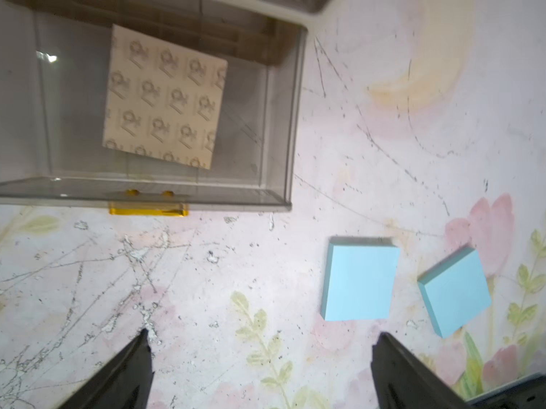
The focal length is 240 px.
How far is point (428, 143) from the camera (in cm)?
26.0
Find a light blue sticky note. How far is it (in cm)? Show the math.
Location: (454, 289)
Edge pixels: (427, 309), (483, 274)
Size in pixels = sqrt((483 - 427)^2 + (309 - 274)^2) = 66 px
True size ≈ 8.0 cm
Depth = focal length * true size / size in pixels = 240 * 8.0 / 66 = 29.1 cm
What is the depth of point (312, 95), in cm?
22.6
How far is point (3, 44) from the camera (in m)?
0.174
